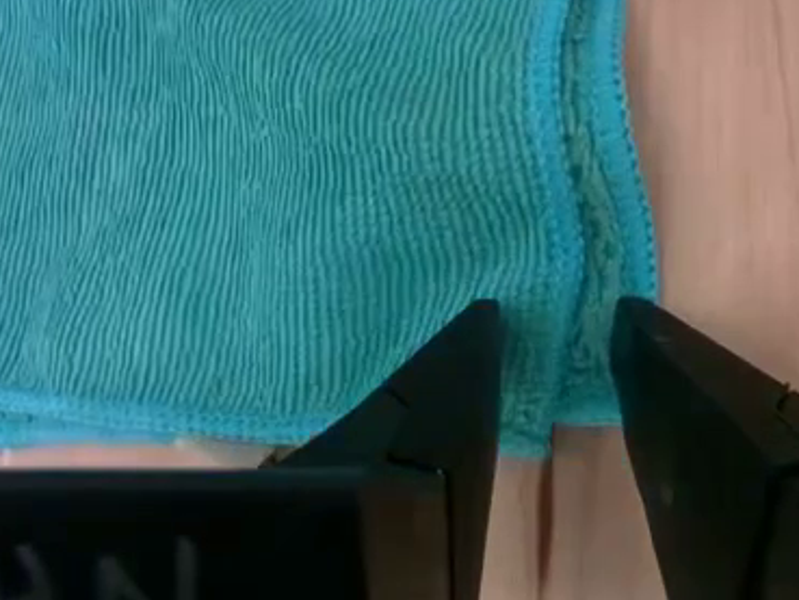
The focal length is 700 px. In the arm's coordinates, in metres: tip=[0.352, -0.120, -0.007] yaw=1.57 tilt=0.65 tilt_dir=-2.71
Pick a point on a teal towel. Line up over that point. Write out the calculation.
Teal towel: at (211, 109)
Spot straight below the gripper: (558, 345)
Error right in the picture ~ -0.071 m
Error up in the picture ~ 0.050 m
Picture right, in the arm's axes = (cos(yaw), sin(yaw)) = (cos(1.57), sin(1.57)) = (0.001, 1.000)
Picture up, in the arm's axes = (-sin(yaw), cos(yaw)) = (-1.000, 0.001)
Move = error right * picture right + error up * picture up = -0.071 * (0.001, 1.000) + 0.050 * (-1.000, 0.001) = (-0.050, -0.071) m
New position = tip + move = (0.352, -0.120) + (-0.050, -0.071) = (0.302, -0.191) m
Distance to move = sqrt((-0.050)**2 + (-0.071)**2) = 0.087 m
Already lined up (within 0.02 m)? 0.087 >= 0.02, so no
